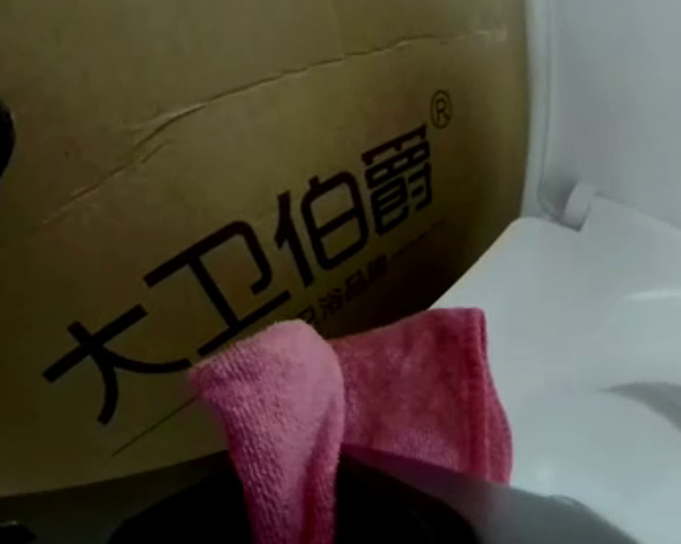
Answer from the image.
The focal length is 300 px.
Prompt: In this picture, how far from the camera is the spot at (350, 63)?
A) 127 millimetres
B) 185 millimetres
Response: B

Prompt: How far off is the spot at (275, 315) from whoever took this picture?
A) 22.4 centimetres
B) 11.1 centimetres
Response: A

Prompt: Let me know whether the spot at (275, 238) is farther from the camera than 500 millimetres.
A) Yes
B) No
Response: B

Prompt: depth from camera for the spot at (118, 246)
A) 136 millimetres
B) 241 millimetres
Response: A

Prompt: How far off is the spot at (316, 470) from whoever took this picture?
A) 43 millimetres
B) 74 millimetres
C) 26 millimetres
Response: B

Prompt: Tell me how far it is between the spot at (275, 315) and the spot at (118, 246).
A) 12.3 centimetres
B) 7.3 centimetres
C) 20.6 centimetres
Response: A

